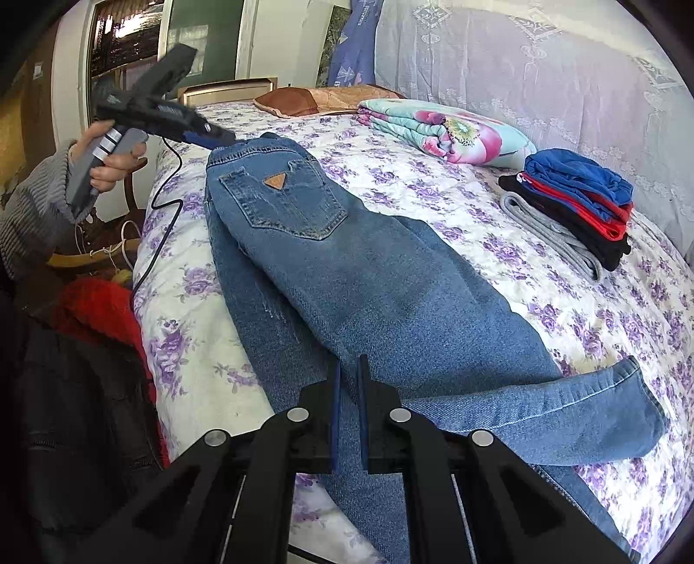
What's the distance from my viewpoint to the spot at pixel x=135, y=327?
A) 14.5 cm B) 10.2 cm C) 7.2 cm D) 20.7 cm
D) 20.7 cm
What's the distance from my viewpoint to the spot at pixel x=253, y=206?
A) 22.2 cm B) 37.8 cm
A) 22.2 cm
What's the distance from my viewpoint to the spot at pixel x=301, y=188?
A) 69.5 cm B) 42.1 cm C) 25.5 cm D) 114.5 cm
C) 25.5 cm
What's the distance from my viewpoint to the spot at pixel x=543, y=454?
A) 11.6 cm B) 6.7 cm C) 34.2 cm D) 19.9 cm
A) 11.6 cm
